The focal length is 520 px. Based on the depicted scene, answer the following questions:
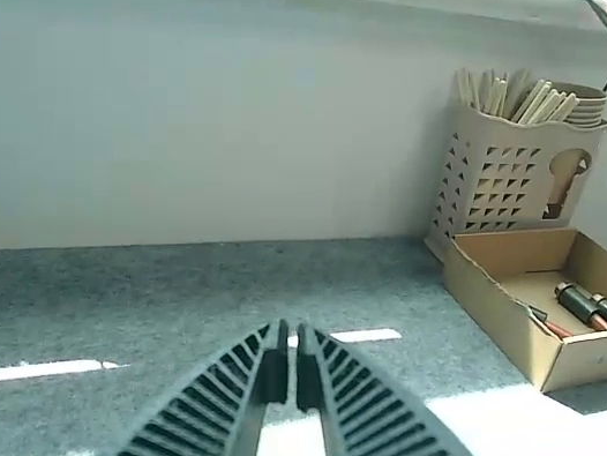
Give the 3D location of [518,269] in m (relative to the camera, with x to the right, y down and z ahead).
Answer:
(0.222, 0.043, 0.527)

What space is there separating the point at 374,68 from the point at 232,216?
0.633ft

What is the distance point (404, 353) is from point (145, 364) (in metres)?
0.186

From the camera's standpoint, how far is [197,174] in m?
0.480

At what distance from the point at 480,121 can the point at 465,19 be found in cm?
9.7

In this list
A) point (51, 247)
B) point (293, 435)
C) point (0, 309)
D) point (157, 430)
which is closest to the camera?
point (157, 430)

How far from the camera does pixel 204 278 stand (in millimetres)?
451

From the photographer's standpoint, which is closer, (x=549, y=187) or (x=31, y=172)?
(x=31, y=172)

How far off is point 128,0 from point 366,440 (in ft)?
1.304

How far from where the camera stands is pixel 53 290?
1.360 feet

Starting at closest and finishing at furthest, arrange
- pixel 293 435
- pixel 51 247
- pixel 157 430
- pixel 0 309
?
pixel 157 430 < pixel 293 435 < pixel 0 309 < pixel 51 247

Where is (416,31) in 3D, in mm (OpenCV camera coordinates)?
(103, -180, 475)

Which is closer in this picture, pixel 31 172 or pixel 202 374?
pixel 202 374

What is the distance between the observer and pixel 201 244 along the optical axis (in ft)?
1.652

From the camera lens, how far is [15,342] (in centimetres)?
36.0

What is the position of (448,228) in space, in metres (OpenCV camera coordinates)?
(0.146, 0.000, 0.519)

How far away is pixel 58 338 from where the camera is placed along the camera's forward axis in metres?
0.368

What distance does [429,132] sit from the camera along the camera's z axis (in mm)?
531

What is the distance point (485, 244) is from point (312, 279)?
0.173 m

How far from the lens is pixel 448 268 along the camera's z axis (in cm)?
47.3

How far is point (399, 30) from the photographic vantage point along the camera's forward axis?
471 mm

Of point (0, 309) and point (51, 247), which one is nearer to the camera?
point (0, 309)
